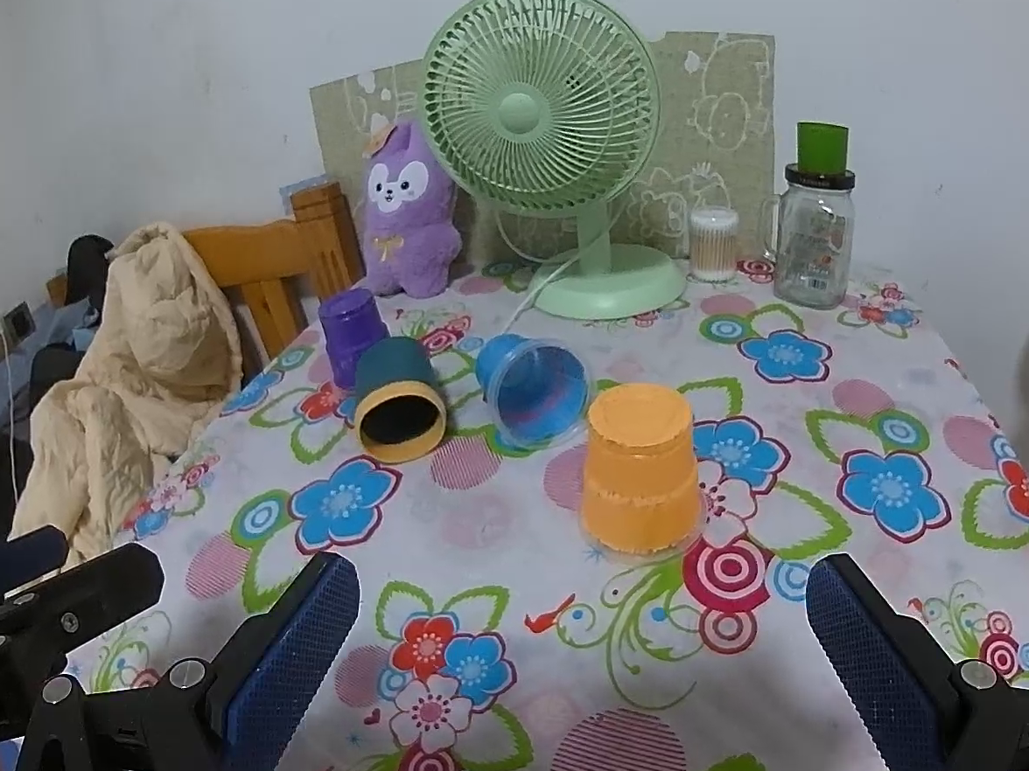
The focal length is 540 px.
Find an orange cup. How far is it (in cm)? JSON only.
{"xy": [640, 469], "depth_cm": 25.9}
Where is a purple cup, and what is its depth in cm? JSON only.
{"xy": [353, 337], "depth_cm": 43.6}
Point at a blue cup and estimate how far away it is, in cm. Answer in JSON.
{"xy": [534, 389], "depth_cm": 41.9}
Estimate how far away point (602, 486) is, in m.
0.275
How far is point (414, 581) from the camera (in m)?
0.290
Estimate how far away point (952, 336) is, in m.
0.640
